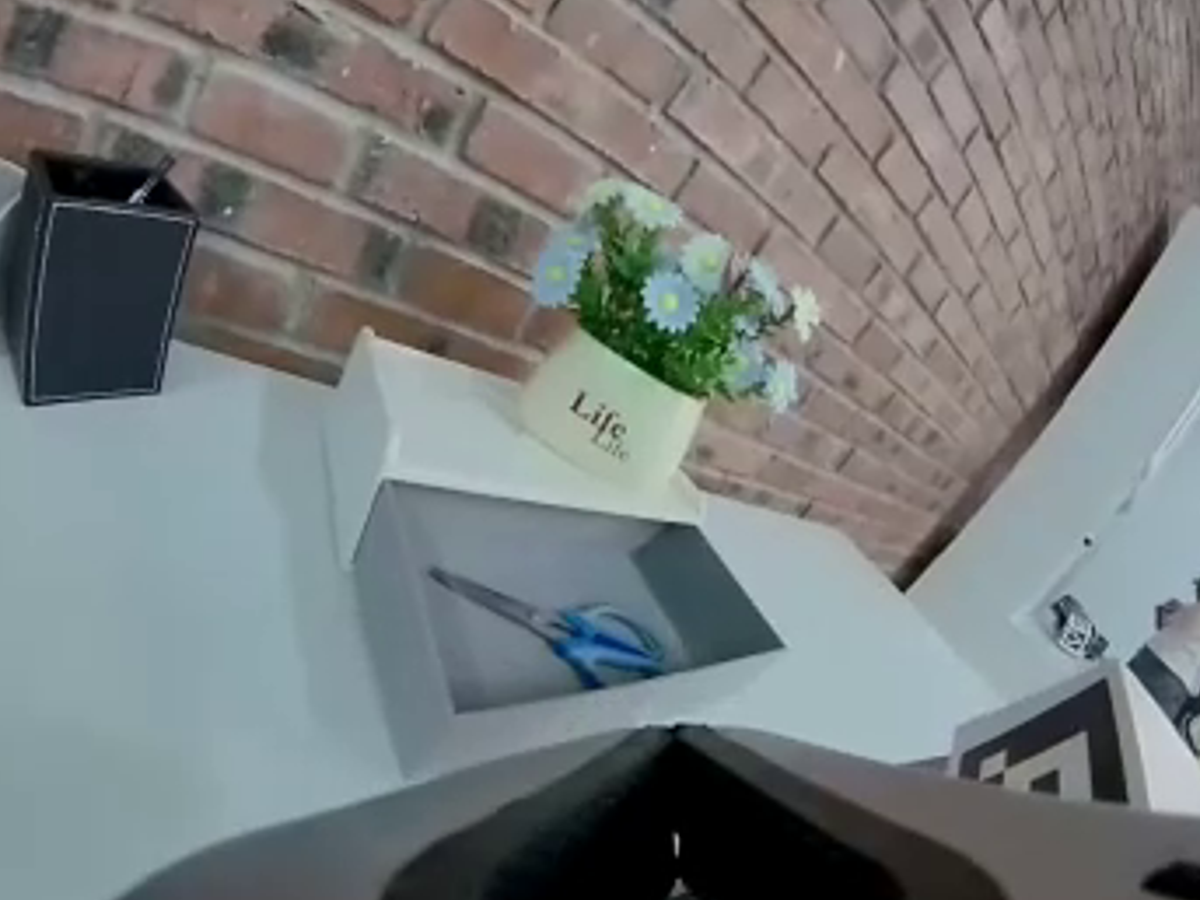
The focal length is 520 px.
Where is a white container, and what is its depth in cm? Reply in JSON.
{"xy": [617, 421], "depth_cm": 33.7}
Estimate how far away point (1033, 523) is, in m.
1.118
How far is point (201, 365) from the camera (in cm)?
30.5
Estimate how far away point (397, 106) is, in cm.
30.6
